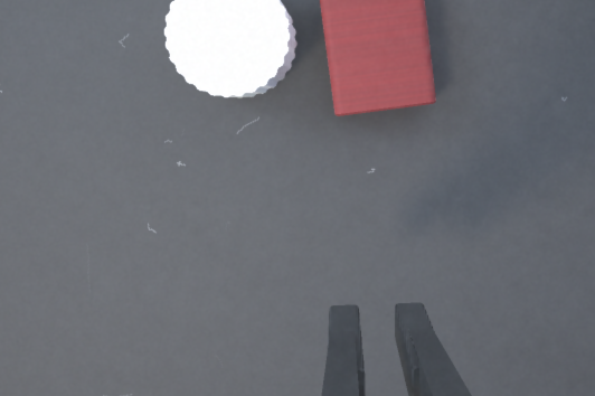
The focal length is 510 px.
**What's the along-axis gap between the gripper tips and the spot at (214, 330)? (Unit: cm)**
4.7cm

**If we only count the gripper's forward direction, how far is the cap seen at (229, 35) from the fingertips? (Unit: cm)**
2.4cm

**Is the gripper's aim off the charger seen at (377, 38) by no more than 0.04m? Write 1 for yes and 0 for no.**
0

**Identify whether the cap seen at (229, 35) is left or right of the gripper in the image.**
left

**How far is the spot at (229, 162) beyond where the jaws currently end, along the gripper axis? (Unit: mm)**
47mm

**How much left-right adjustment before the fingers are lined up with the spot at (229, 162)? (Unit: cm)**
5.6cm left

